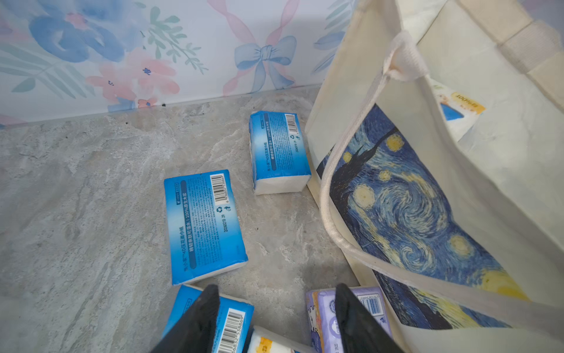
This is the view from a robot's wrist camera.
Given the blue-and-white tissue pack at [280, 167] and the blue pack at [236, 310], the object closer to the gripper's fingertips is the blue pack.
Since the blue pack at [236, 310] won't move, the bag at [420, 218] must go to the left in the image to meet it.
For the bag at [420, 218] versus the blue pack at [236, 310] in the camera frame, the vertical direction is up.
